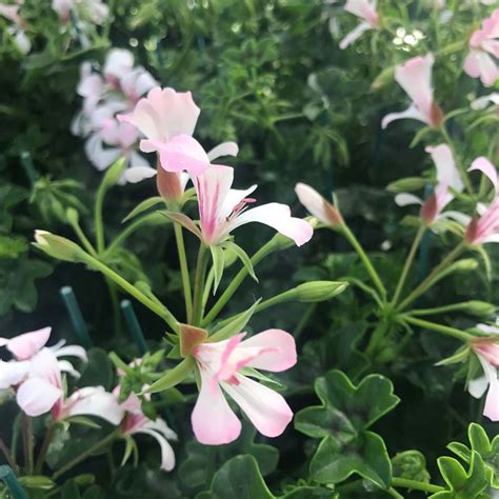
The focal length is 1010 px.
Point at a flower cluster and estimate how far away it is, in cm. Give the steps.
Pixel: (106, 106)
Opposite edges: (104, 168), (116, 48)
Size in pixels = √((116 - 104)² + (168 - 48)²) = 121 px
Physical size ≈ 6.7 cm
Depth = focal length × physical size / size in pixels = 1010 × 6.7 / 121 = 55.9 cm
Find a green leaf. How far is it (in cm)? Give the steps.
Pixel: (346, 405)
Opposite edges: (295, 424), (392, 388)
Size in pixels = √((392 - 295)² + (424 - 388)²) = 103 px
Physical size ≈ 4.3 cm
Depth = focal length × physical size / size in pixels = 1010 × 4.3 / 103 = 42.2 cm
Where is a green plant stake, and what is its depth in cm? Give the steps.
Pixel: (76, 316)
Opposite edges: (64, 286), (88, 347)
Size in pixels = √((88 - 64)² + (347 - 286)²) = 66 px
Physical size ≈ 3.0 cm
Depth = focal length × physical size / size in pixels = 1010 × 3.0 / 66 = 45.9 cm
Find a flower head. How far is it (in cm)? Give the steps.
Pixel: (236, 211)
Opposite edges: (196, 191), (311, 235)
Size in pixels = √((311 - 196)² + (235 - 191)²) = 123 px
Physical size ≈ 4.4 cm
Depth = focal length × physical size / size in pixels = 1010 × 4.4 / 123 = 36.1 cm
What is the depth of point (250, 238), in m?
0.554
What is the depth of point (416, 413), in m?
0.478
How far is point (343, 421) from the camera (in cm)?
41.9
